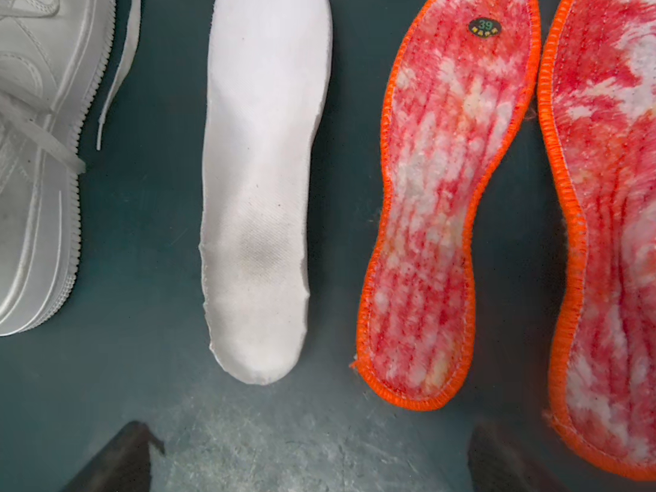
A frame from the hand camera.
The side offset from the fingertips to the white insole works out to 0.027 m to the left.
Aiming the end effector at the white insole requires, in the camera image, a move up.
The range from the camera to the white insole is 0.234 m.
